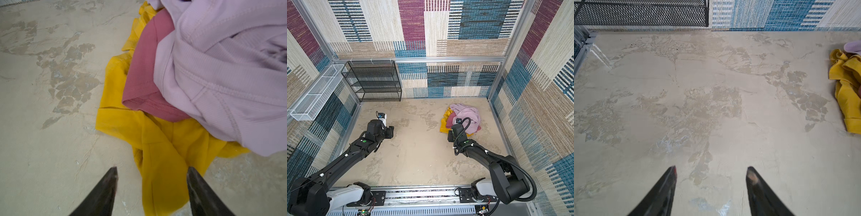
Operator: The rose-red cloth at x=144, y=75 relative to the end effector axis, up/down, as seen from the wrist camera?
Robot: Up 0.049 m
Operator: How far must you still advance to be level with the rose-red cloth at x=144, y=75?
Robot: Approx. 0.104 m
